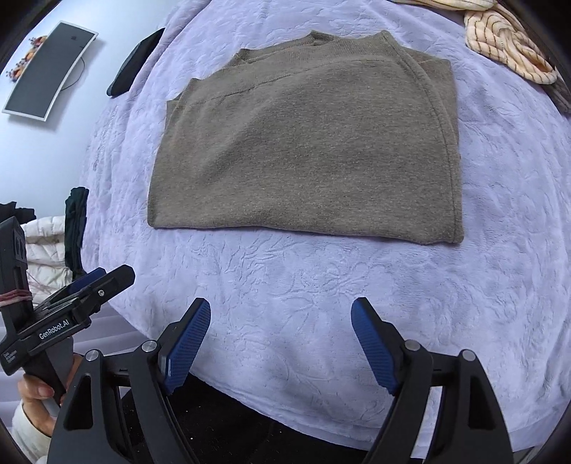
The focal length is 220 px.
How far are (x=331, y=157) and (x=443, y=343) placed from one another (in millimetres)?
206

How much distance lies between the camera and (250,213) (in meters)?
0.226

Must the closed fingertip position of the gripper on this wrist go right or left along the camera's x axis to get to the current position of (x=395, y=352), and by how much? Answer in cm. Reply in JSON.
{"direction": "right", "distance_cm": 4.3}

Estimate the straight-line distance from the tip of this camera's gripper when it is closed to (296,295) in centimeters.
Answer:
8.0

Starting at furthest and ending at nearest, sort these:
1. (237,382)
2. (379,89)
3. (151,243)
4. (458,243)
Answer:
(151,243)
(237,382)
(379,89)
(458,243)

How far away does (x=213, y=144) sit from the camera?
265 mm

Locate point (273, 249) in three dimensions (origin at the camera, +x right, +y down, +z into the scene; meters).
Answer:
(-0.006, 0.007, 0.220)

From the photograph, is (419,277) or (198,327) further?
(419,277)

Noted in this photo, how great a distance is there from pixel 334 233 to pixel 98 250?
1.863 feet

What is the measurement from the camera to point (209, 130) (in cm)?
27.1

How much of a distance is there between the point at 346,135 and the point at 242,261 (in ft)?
0.562

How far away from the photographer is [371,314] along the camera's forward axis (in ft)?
0.312

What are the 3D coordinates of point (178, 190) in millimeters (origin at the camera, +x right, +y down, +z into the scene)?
(-141, -74, 279)

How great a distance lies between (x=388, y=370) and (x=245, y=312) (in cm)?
18.1

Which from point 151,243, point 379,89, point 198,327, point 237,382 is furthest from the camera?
point 151,243

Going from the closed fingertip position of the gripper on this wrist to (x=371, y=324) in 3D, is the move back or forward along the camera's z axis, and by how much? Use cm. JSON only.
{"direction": "back", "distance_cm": 4.1}

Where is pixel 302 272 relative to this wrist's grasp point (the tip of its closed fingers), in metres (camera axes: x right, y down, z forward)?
(0.020, -0.008, 0.077)

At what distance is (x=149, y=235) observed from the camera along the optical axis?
31.5 centimetres

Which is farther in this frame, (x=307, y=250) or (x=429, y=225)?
(x=307, y=250)

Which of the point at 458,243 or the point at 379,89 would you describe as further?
the point at 379,89

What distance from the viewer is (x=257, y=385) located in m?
0.213

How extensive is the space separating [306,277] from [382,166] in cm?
12.6

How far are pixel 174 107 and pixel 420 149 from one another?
1.297ft

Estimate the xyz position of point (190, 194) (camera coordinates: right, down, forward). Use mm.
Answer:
(-117, -63, 267)

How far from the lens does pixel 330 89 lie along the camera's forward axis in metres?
0.193

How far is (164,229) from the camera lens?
0.973 ft

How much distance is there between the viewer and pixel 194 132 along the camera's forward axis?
28.3 centimetres
